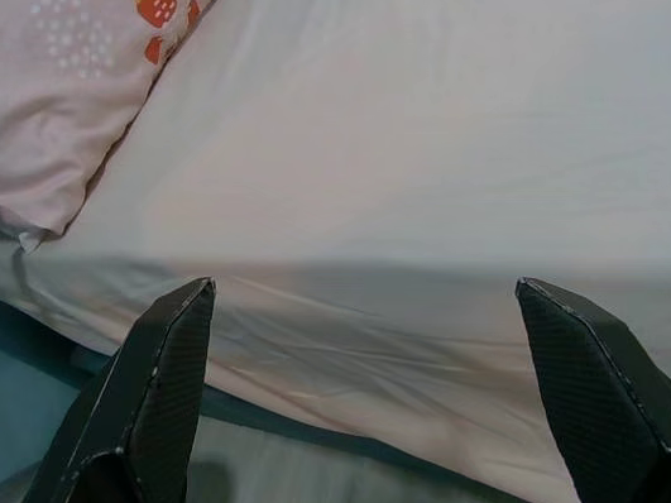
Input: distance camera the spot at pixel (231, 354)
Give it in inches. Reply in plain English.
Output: 14.1 inches from the camera.
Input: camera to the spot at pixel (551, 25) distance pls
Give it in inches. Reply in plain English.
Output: Its depth is about 11.2 inches.
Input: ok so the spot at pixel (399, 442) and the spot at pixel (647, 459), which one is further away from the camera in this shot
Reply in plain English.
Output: The spot at pixel (399, 442).
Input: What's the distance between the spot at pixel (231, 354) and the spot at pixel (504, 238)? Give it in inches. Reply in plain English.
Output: Approximately 8.5 inches.
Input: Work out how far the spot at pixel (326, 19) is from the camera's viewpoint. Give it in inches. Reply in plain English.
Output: Roughly 16.3 inches from the viewpoint.
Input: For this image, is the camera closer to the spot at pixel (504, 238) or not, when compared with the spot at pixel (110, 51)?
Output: Yes
